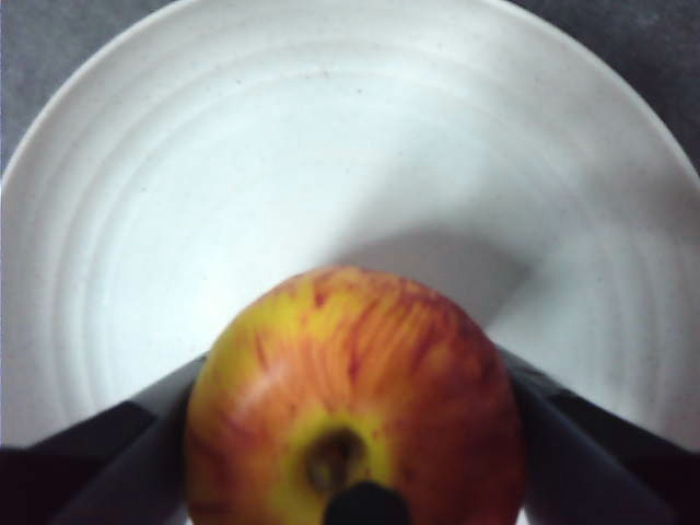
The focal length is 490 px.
apple (x, y): (352, 399)
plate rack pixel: Not in view
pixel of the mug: No mug visible
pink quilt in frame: 0
